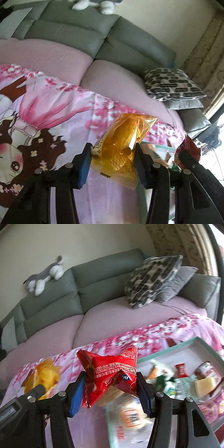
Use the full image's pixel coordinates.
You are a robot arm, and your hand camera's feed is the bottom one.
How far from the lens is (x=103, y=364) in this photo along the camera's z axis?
0.09 metres

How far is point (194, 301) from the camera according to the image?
46.0 centimetres

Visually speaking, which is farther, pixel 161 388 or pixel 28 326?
pixel 28 326

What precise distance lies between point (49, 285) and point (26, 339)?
2.242 feet

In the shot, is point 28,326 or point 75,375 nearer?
point 75,375

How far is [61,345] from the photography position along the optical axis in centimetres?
52.4

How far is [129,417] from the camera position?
12.4 cm

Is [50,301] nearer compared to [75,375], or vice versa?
[75,375]

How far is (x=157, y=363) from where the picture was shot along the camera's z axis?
20.3cm

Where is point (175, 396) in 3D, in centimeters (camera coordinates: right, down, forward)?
(11.3, 10.3, 14.0)

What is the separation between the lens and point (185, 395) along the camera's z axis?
13.1 centimetres

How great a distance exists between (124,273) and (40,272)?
987mm

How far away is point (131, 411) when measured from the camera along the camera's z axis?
13.2cm

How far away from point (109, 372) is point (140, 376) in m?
0.03

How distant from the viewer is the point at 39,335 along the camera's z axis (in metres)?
0.79

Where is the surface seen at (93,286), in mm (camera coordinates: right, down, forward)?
(-170, -464, 891)

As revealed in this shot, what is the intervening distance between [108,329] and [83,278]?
0.74 m

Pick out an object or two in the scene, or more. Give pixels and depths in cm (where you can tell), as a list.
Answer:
- patterned pillow [154,279]: 45.1 cm
- red snack packet [109,374]: 8.8 cm
- teal-rimmed box [213,353]
- grey pillow [176,282]: 47.5 cm
- plush toy [46,275]: 86.6 cm
